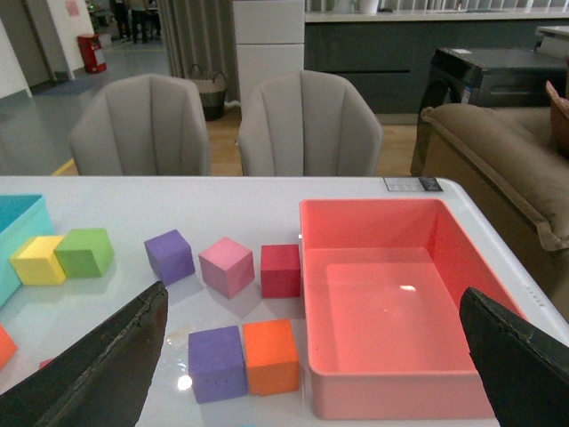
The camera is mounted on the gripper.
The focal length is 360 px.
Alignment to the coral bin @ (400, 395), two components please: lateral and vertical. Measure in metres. right 0.113m, then down 0.276m
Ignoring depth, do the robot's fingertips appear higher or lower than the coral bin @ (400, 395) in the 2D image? higher
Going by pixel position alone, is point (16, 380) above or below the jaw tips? below
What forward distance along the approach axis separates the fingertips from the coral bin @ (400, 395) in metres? approx. 0.150m
